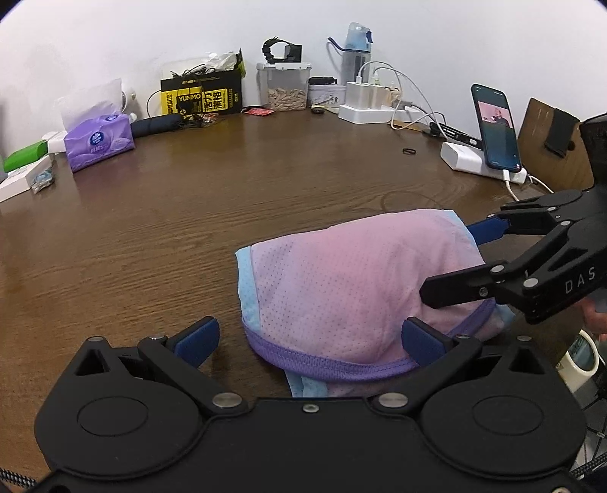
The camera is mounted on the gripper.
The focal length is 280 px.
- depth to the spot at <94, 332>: 15 cm
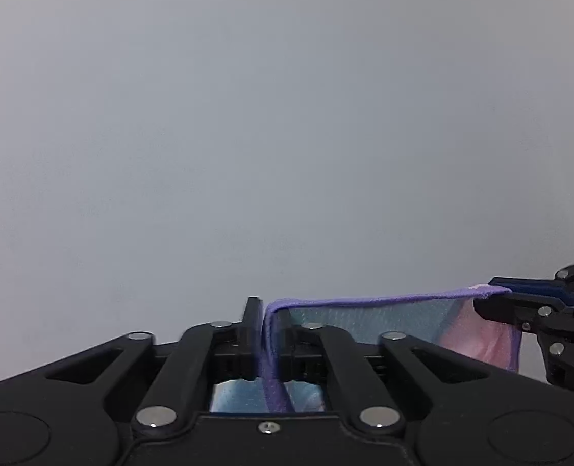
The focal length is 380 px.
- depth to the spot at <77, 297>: 37 cm
